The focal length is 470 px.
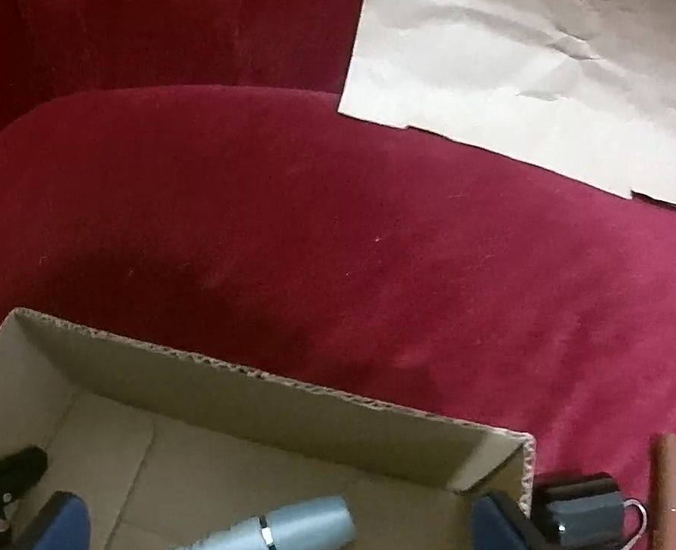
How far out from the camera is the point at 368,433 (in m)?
0.159

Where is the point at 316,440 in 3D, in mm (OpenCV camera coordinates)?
(-8, 66, 177)

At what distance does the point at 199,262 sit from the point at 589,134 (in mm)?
328

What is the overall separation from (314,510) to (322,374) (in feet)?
0.246

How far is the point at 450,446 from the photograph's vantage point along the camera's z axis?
151mm

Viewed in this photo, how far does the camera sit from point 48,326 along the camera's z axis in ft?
0.537

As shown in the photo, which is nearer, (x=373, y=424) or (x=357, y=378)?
(x=373, y=424)

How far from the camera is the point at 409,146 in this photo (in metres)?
0.344

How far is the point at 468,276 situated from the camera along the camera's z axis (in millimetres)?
266

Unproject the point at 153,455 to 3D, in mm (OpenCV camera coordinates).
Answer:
(-85, 82, 191)

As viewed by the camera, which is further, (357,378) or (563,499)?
(357,378)

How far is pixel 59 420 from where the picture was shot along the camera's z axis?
19.6 cm

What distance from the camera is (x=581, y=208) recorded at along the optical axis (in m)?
0.311

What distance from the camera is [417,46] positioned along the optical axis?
349 mm

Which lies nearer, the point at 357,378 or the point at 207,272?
the point at 357,378

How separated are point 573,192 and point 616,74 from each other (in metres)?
0.130

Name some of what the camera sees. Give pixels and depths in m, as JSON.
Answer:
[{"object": "box", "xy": [489, 461], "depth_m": 0.154}]

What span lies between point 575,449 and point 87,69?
1.867 ft
